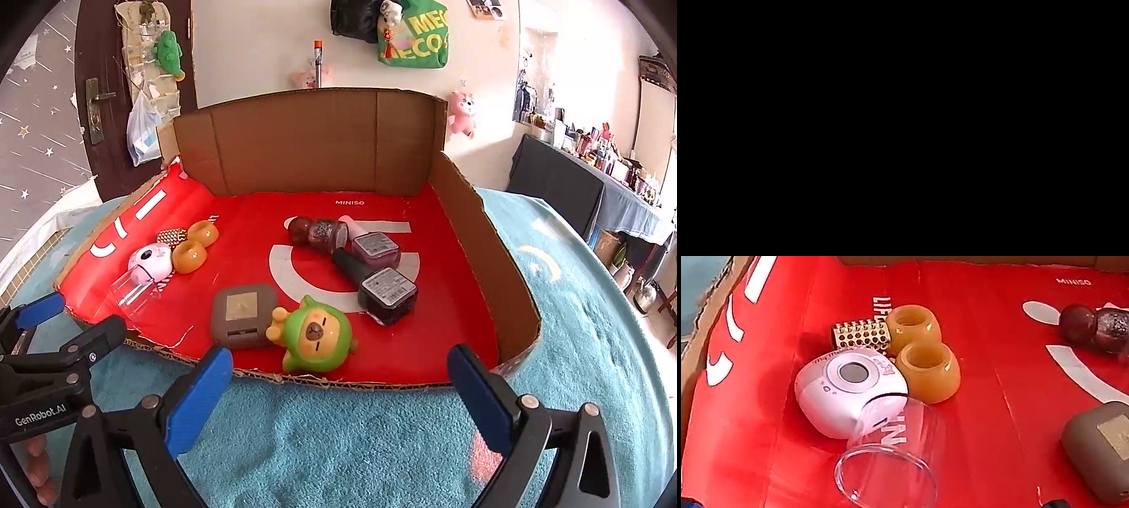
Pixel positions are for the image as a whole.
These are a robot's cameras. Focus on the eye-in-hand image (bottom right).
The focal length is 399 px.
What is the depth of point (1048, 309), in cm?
27.5
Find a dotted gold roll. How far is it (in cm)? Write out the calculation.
Location: (861, 331)
Edge pixels: (832, 334), (890, 334)
Span in the image = 890 - 832 = 58 px
Physical span ≈ 3.2 cm
Depth = focal length × physical span / span in the image = 399 × 3.2 / 58 = 22.0 cm
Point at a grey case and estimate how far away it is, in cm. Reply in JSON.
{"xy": [1115, 452], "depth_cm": 15.3}
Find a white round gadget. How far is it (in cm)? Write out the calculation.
Location: (848, 391)
Edge pixels: (807, 418), (885, 356)
Span in the image = √((885 - 807)² + (418 - 356)²) = 100 px
Physical span ≈ 4.9 cm
Depth = focal length × physical span / span in the image = 399 × 4.9 / 100 = 19.6 cm
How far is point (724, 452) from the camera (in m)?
0.154
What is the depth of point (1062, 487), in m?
0.163
